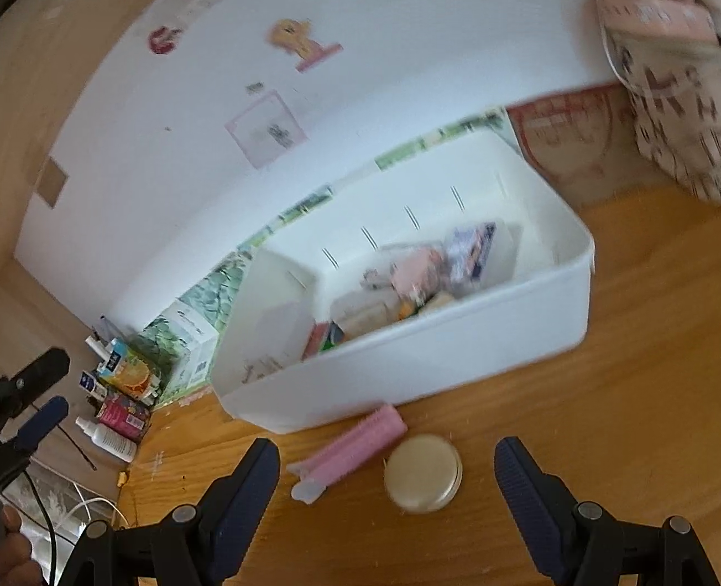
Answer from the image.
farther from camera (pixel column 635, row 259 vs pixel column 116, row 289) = Pixel column 116, row 289
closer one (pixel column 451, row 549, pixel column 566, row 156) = Pixel column 451, row 549
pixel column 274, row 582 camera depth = 7.7 inches
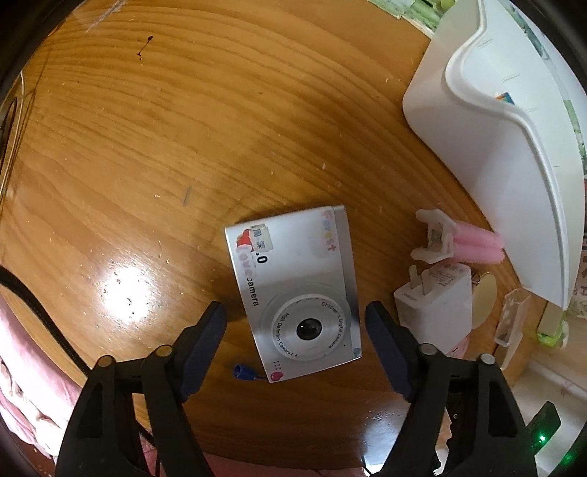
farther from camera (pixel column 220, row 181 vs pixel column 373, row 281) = Pixel column 373, row 281
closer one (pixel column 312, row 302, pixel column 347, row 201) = Pixel column 312, row 302
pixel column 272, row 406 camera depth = 5.2 inches
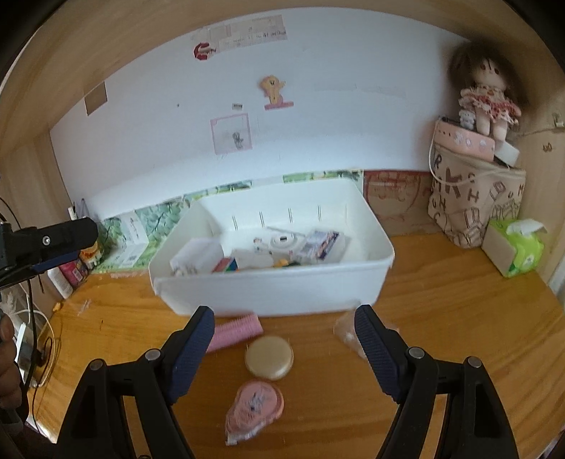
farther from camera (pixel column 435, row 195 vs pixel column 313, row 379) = Pixel column 435, row 195
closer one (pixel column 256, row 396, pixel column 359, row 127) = Pixel column 256, row 396
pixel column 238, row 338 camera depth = 9.2 inches
